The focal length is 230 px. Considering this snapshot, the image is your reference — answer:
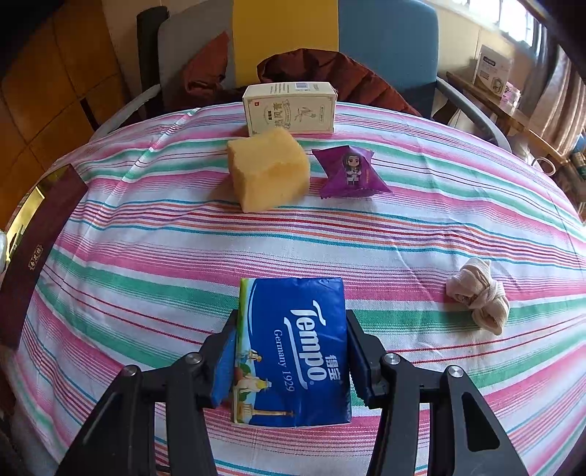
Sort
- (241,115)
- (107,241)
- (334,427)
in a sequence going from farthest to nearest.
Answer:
(241,115), (107,241), (334,427)

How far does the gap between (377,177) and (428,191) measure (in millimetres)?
71

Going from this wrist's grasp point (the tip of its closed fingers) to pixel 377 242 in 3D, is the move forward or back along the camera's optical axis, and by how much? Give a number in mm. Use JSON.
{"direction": "forward", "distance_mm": 23}

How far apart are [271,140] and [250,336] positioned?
0.481 feet

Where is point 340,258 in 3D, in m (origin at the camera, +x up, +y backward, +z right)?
(-0.002, -0.146, 0.032)

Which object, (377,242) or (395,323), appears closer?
(395,323)

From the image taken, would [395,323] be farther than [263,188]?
No

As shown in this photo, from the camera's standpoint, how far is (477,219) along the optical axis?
0.525 feet

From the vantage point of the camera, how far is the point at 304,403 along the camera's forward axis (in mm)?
81

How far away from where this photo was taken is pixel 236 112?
271 mm

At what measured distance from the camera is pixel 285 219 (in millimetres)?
163

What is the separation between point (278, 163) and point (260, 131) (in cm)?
10.8

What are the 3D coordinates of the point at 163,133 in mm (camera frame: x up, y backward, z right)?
(190, -269, -199)

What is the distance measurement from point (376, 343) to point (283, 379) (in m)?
0.043

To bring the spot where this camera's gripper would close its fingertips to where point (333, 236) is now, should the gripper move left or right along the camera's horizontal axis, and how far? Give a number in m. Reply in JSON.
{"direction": "right", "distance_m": 0.028}

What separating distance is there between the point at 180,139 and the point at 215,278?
8.78 inches

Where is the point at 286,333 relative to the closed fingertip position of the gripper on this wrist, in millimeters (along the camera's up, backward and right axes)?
(2, 33, -3)

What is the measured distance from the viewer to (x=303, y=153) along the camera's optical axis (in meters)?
0.154

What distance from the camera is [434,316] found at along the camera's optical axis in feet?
0.396

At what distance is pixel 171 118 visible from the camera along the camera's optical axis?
29.8 cm

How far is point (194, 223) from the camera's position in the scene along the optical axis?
164 millimetres

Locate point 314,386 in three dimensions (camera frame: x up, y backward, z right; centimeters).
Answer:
(-5.6, -8.4, 1.0)

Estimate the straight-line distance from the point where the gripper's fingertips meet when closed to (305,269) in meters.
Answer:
0.032

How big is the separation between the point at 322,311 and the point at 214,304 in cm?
6.8

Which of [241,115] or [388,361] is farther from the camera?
[241,115]

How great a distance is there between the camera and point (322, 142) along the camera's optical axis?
21.6 centimetres

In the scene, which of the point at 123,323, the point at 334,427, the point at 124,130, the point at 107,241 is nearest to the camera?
the point at 334,427
